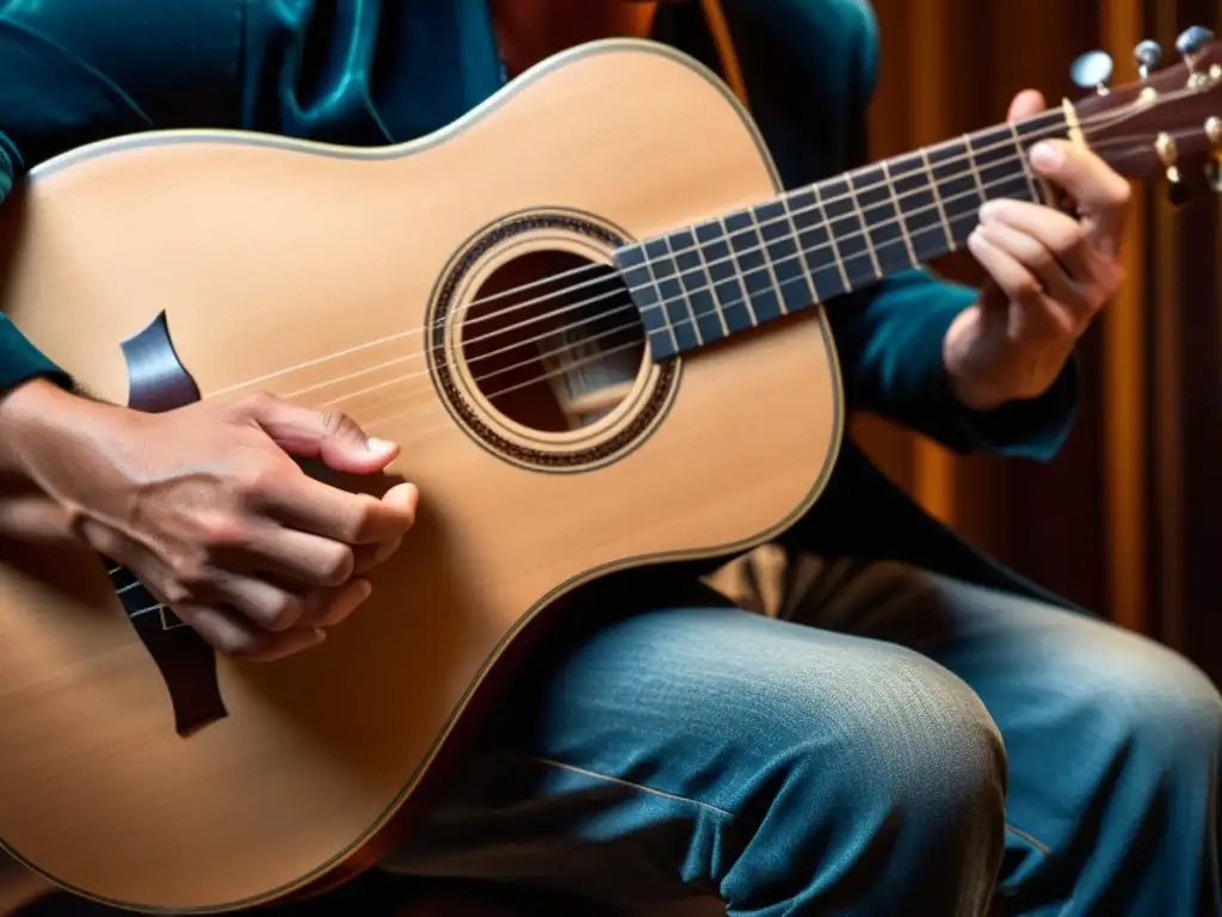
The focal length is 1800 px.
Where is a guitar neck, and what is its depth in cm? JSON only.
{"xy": [825, 238], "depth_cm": 116.6}
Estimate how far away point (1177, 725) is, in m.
1.198
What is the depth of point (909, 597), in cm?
132.8
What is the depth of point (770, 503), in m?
1.146
